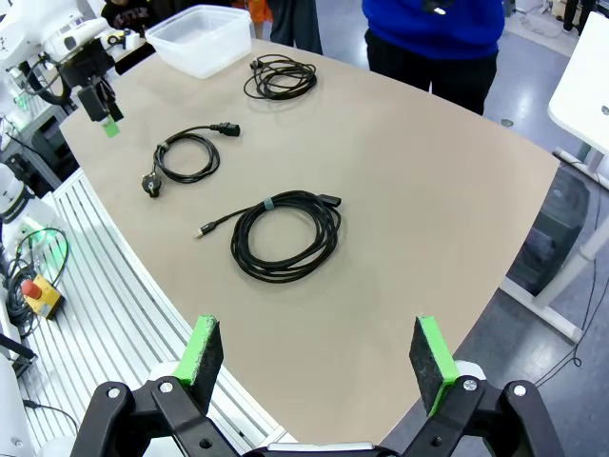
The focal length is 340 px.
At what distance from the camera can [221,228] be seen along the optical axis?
515 millimetres

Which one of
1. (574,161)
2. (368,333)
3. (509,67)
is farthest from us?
(509,67)

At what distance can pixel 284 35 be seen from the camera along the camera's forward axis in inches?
72.32

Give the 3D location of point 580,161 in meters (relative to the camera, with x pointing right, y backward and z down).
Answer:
(1.589, -1.508, -0.430)

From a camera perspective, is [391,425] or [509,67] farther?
[509,67]

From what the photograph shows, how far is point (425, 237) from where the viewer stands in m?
0.448

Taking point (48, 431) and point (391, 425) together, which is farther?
point (48, 431)

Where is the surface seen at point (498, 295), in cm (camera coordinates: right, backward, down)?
(77.9, -124.2, 24.4)

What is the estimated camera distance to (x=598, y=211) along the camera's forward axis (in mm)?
1355

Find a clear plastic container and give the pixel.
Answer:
(201, 39)

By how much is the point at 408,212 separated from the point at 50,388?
2.642ft

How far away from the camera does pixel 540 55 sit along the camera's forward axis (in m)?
2.139

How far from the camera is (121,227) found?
55.8 centimetres

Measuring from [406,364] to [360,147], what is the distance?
35.5cm

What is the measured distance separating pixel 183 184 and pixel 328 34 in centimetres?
267.9

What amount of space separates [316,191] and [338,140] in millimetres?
119

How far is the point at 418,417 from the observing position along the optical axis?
3.481ft

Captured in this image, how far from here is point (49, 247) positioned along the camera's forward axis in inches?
30.67
